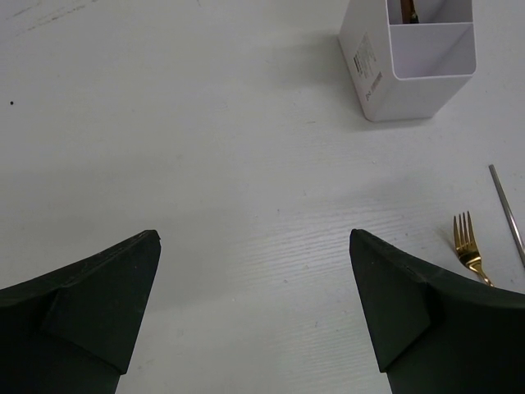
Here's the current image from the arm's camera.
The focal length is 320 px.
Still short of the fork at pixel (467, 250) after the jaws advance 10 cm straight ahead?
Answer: No.
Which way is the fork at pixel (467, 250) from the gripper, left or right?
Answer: Right.
